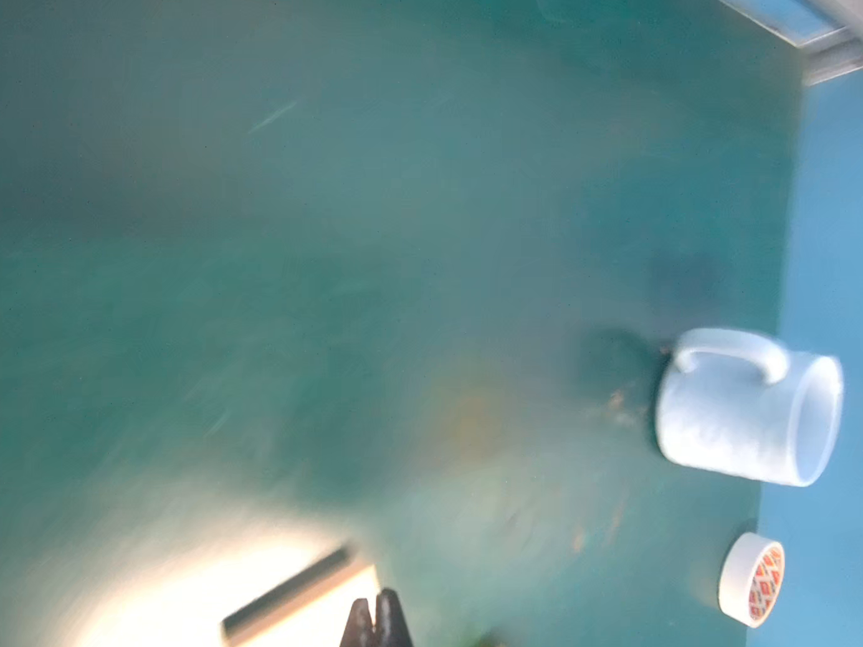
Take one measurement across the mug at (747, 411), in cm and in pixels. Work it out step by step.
Actual size ≈ 9.7 cm
Edge pixels: (735, 475), (763, 336)
Size in the image = √((763 − 735)² + (475 − 336)²) = 142 px
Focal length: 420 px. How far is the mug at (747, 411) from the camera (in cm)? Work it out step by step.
Depth = focal length × actual size / size in the image = 420 × 9.7 / 142 = 28.7 cm
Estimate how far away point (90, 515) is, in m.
0.16
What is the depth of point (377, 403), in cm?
22.1
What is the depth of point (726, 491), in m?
0.44
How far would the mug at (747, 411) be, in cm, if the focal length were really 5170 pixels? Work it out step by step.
Depth = focal length × actual size / size in the image = 5170 × 9.7 / 142 = 353.2 cm
